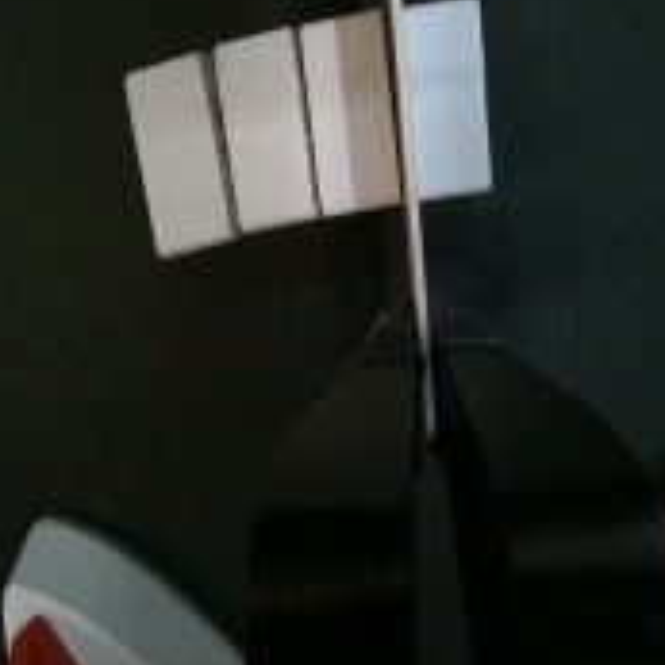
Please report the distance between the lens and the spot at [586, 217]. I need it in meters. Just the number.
0.181
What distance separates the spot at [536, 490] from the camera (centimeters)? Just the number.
7.7
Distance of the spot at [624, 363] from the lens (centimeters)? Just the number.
18.7
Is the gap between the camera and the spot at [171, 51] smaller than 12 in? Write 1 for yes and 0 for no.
1
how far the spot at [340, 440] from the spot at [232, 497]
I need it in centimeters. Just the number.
13.3
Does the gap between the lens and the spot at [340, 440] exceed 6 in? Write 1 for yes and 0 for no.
0
